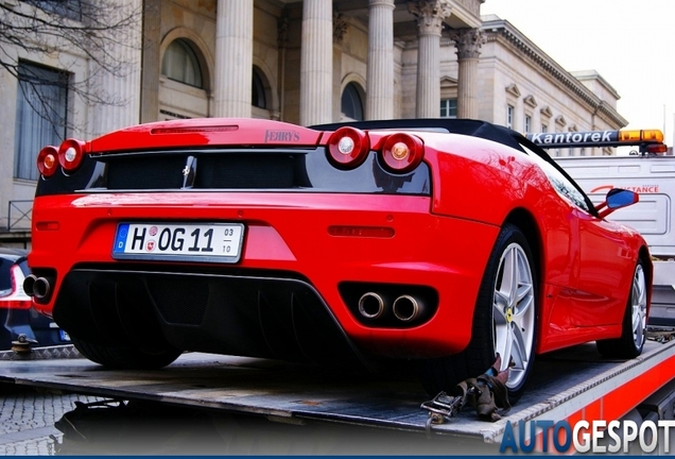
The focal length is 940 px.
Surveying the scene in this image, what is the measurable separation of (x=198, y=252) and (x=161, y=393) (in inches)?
19.8

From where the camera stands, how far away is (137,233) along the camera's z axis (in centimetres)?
343

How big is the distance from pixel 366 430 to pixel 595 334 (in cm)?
229

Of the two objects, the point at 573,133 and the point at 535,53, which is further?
the point at 535,53

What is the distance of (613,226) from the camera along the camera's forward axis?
16.8 ft

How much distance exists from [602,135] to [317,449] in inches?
367

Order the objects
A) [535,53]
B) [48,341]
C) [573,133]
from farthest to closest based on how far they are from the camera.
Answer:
[535,53], [573,133], [48,341]

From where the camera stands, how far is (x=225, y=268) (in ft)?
10.7

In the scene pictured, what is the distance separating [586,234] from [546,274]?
2.29ft

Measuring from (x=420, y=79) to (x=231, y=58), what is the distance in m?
12.6

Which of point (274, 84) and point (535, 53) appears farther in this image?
point (535, 53)

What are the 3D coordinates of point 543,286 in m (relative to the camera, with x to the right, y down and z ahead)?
(0.85, 0.23, 3.89)

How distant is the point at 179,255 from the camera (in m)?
3.34

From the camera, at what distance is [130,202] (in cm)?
346

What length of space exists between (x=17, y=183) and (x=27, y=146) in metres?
1.25

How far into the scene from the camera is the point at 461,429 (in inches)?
102

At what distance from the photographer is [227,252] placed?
325 cm

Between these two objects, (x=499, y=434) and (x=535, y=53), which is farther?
(x=535, y=53)

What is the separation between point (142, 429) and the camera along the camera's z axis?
11.3 feet

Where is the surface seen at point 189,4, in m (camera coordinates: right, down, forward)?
(-5.52, -8.37, 35.19)

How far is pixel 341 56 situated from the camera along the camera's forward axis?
141 feet

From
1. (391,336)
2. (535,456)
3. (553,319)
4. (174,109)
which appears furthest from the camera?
(174,109)

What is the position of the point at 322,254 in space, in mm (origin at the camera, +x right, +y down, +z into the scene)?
(-51, 83, 3127)
